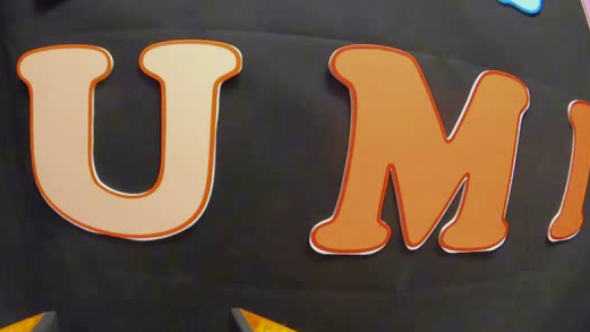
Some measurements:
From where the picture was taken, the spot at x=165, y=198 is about 46.9 cm away.
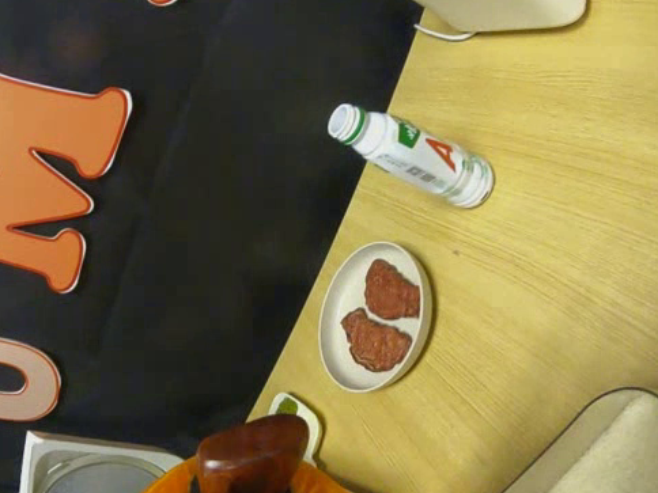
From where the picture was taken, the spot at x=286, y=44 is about 63.8 cm away.
